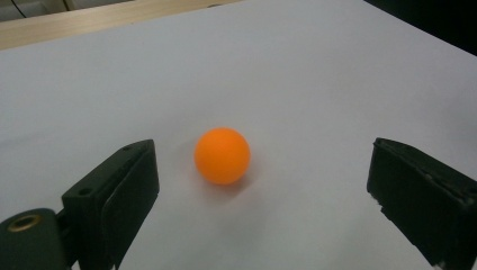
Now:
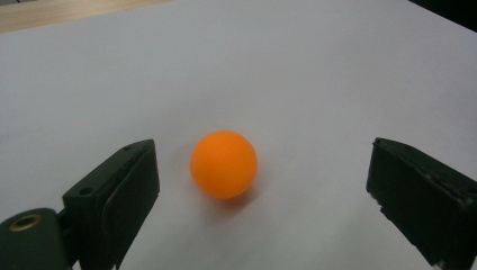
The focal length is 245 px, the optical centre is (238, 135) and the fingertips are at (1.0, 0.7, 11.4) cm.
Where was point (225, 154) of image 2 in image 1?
[223, 147]
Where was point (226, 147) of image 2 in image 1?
[224, 142]
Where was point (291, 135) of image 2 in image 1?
[284, 134]
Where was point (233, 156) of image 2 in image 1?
[230, 149]
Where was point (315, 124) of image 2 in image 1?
[308, 124]
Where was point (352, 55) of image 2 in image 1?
[345, 63]
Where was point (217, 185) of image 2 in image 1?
[217, 173]
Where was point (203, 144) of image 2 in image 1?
[204, 140]
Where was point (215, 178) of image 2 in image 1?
[215, 168]
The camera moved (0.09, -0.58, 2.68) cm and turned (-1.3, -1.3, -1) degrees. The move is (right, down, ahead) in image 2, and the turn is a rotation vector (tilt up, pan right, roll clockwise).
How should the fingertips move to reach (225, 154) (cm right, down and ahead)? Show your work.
In image 1: (223, 147)
Lens distortion: small
Without the rotation = (223, 147) rotated by (1.3, 1.3, 1) degrees = (228, 141)
Parallax in y = 141 - 154 = -13 px
Pixels from centre = 141 - 135 = 6 px
Depth = (focal length × move down - pixels from centre × move ahead) / parallax = (245 × (-0.58) - 6 × 2.68) / (-13) = (-142.1 - 16.08) / (-13) = -158.18 / (-13) = 12.2 cm
Right of the camera = (x - centre x) × depth / focal length = (225 - 238) × 12.2 / 245 = -0.6 cm
Down from the camera = (y - centre y) × depth / focal length = (154 - 135) × 12.2 / 245 = 0.9 cm
From the fingertips = (right, down, depth) - fingertips = (-0.6, 0.9, 12.2) - (1.0, 0.7, 11.4) = (-1.6, 0.2, 0.8) cm
Between the fingers? maybe
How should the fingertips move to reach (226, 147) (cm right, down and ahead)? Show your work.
In image 1: (224, 142)
Lens distortion: small
Without the rotation = (224, 142) rotated by (1.3, 1.3, 1) degrees = (230, 136)
Parallax in y = 136 - 147 = -11 px
Pixels from centre = 136 - 135 = 1 px
Depth = (focal length × move down - pixels from centre × move ahead) / parallax = (245 × (-0.58) - 1 × 2.68) / (-11) = (-142.1 - 2.68) / (-11) = -144.78 / (-11) = 13.2 cm
Right of the camera = (x - centre x) × depth / focal length = (226 - 238) × 13.2 / 245 = -0.6 cm
Down from the camera = (y - centre y) × depth / focal length = (147 - 135) × 13.2 / 245 = 0.6 cm
From the fingertips = (right, down, depth) - fingertips = (-0.6, 0.6, 13.2) - (1.0, 0.7, 11.4) = (-1.6, -0.1, 1.8) cm
Between the fingers? no
